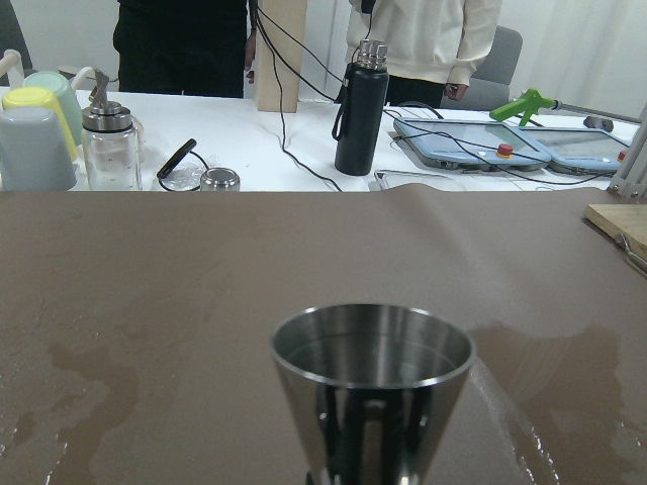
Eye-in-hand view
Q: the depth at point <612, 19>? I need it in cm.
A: Approximately 230.7 centimetres
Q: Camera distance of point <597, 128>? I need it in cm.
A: Approximately 124.1 centimetres
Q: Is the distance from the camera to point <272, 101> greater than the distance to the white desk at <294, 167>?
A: Yes
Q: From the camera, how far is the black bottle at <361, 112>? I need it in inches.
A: Approximately 31.7 inches
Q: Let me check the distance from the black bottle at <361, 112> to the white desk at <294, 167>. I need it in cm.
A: Approximately 15.6 centimetres
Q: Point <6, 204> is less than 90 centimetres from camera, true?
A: Yes
